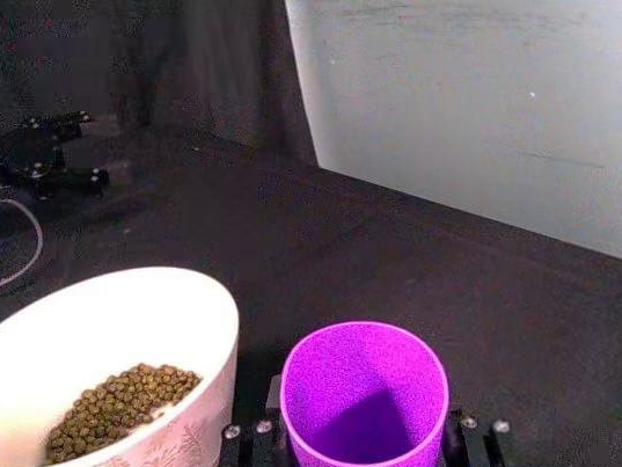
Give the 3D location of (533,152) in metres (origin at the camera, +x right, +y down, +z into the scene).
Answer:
(0.331, -0.121, 0.660)

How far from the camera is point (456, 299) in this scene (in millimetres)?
331

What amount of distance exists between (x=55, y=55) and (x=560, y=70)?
0.778 m

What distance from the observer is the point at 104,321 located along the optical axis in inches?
10.74

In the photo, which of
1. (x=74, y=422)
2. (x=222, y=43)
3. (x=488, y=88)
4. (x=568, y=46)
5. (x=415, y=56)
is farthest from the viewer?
(x=222, y=43)

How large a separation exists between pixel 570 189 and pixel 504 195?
0.106 metres

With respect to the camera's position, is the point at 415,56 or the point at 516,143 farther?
the point at 415,56

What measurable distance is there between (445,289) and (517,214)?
45.4 cm

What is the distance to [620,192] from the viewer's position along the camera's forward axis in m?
0.593

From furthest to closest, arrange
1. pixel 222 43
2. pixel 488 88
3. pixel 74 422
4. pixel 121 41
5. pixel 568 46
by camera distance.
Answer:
pixel 222 43 → pixel 121 41 → pixel 488 88 → pixel 568 46 → pixel 74 422

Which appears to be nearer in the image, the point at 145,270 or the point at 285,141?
the point at 145,270

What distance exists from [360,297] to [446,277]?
0.228 feet

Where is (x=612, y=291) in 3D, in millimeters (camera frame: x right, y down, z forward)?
(214, 41, 314)

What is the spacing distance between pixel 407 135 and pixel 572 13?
331mm

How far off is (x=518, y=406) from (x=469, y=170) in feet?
1.864

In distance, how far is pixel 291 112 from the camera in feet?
2.895

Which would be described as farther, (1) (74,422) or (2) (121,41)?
(2) (121,41)

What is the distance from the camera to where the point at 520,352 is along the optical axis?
11.06 inches

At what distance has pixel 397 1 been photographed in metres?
0.722

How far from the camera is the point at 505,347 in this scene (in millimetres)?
287

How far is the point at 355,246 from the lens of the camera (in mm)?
411

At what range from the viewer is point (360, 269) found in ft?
1.251

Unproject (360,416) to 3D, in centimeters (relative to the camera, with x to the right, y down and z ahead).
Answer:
(1.8, 6.7, 16.8)
